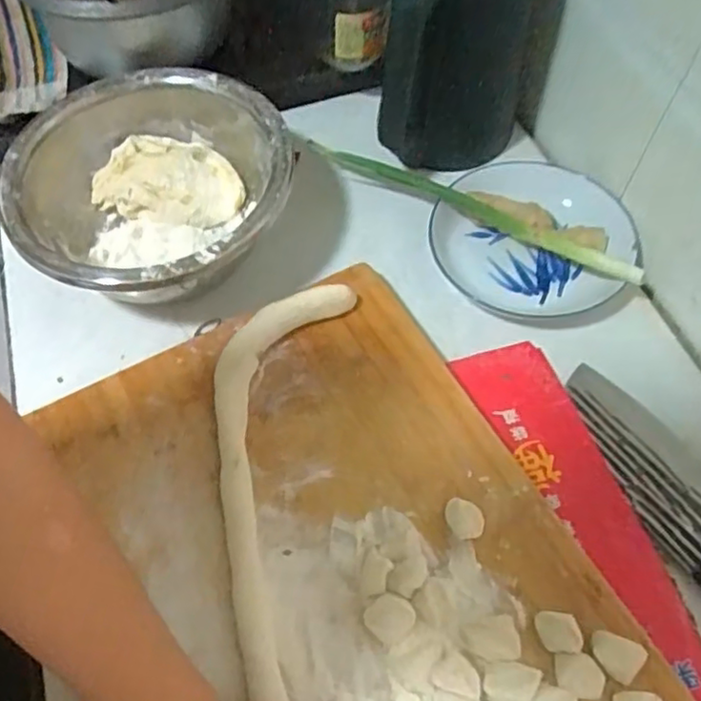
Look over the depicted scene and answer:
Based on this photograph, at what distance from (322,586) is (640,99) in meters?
0.542

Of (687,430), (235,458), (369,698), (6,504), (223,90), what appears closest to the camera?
(6,504)

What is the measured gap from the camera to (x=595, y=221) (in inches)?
25.96

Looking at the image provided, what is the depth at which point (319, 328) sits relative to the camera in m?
0.595

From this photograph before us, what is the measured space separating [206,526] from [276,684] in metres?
0.130

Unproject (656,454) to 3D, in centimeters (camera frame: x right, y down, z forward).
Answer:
(25.2, 8.7, 56.7)

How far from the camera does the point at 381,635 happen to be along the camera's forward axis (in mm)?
456

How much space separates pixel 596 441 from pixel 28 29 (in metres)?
0.783

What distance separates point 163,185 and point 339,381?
28.9cm

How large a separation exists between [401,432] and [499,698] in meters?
0.202

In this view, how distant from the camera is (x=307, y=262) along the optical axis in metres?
0.694

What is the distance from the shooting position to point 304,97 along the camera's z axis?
81.0 centimetres

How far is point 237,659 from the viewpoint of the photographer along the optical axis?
46.0cm

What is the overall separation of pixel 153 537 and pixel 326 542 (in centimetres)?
13.8

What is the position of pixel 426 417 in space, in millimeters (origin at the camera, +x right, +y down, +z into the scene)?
(62, 56, 553)

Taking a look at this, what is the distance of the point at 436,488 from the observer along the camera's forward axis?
52.5 cm

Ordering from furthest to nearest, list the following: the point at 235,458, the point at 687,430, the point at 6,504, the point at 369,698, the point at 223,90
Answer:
the point at 223,90 > the point at 687,430 > the point at 235,458 > the point at 369,698 > the point at 6,504

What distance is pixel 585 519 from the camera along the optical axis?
0.535 m

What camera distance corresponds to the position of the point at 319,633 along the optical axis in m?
0.464

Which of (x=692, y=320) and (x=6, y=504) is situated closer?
(x=6, y=504)

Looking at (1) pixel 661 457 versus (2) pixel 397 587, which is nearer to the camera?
(2) pixel 397 587

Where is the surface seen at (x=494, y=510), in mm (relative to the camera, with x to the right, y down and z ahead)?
(110, 124, 515)

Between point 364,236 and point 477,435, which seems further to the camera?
point 364,236
